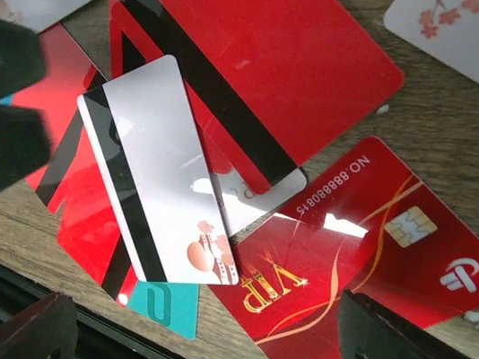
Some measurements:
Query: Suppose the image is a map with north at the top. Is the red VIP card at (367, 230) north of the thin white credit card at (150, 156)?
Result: No.
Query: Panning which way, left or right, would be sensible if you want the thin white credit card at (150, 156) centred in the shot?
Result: Left.
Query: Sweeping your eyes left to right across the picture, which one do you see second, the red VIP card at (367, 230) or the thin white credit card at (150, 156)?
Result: The red VIP card.
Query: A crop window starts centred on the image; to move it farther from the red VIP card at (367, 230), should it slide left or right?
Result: Left.
